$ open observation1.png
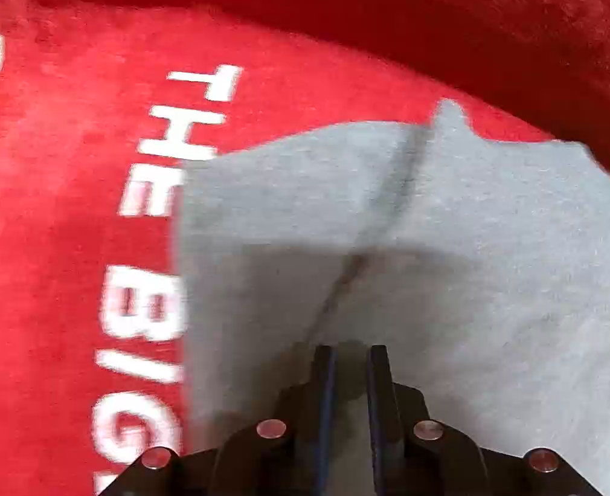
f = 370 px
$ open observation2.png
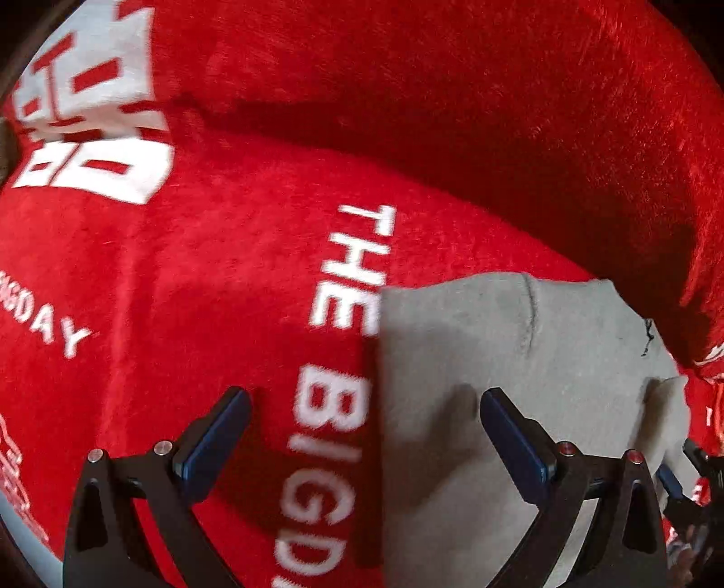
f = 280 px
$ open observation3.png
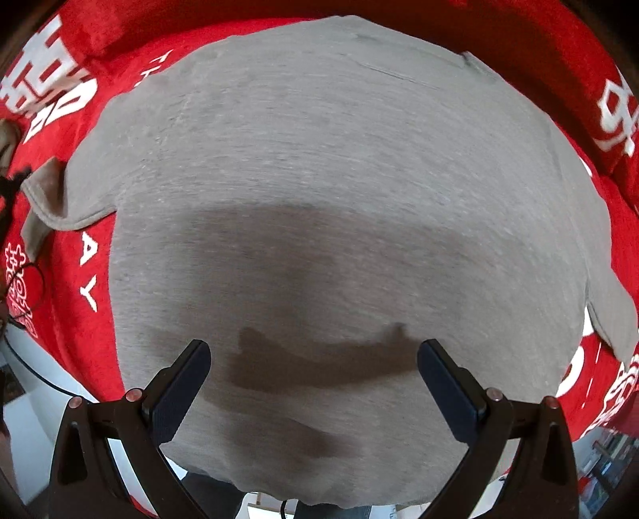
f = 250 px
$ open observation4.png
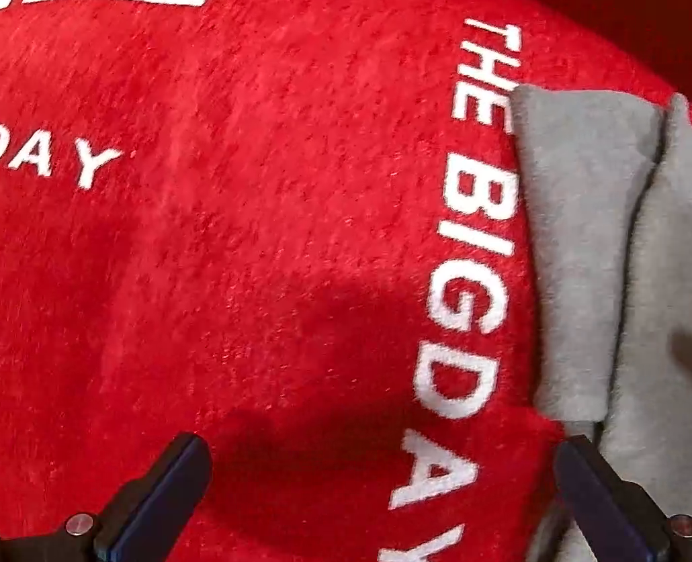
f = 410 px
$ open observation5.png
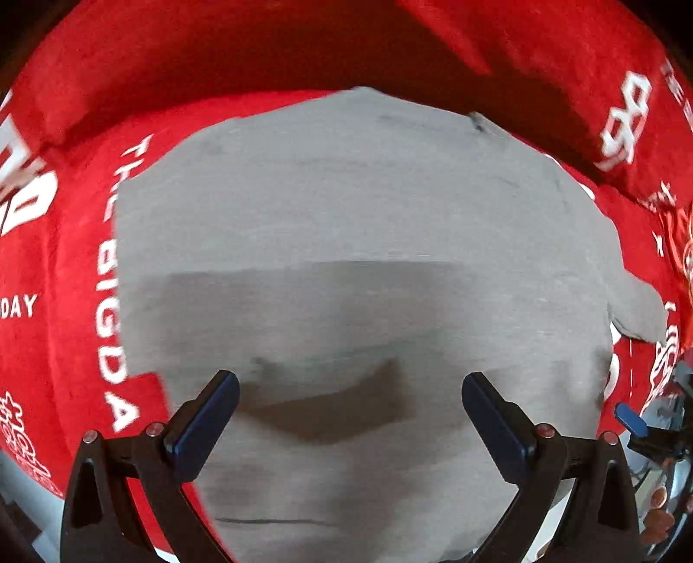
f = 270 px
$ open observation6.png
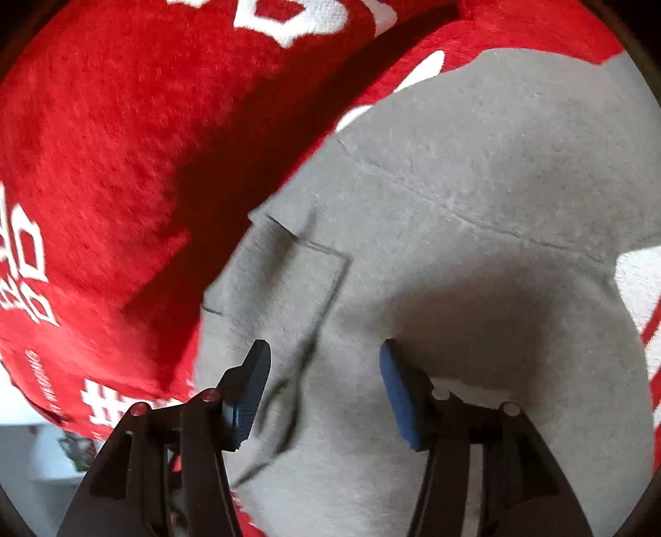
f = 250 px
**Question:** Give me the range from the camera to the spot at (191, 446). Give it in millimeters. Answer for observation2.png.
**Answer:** Approximately 68 millimeters.

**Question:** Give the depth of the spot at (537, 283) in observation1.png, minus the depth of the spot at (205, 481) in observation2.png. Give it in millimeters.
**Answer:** 68 millimeters.

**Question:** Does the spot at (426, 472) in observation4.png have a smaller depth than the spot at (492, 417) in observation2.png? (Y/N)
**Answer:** N.

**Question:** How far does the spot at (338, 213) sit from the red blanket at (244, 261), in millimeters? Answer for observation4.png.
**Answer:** Approximately 44 millimeters.

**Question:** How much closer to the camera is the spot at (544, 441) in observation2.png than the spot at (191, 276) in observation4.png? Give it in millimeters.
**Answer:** 95 millimeters.

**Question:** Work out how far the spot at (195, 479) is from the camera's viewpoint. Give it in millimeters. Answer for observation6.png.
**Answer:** Approximately 41 millimeters.

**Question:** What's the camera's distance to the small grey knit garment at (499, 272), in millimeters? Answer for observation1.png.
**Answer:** Approximately 133 millimeters.

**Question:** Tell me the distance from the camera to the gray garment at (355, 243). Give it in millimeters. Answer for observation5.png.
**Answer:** Approximately 160 millimeters.

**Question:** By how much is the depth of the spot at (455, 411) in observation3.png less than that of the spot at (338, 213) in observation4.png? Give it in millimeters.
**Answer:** 101 millimeters.

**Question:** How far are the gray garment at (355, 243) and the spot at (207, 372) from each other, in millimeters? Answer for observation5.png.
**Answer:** Approximately 117 millimeters.

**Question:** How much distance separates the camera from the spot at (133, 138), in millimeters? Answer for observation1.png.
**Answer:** Approximately 134 millimeters.

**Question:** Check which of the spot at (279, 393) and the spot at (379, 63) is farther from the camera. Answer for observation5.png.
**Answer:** The spot at (379, 63).

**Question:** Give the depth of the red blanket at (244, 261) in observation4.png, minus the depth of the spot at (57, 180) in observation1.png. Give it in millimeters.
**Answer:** 39 millimeters.

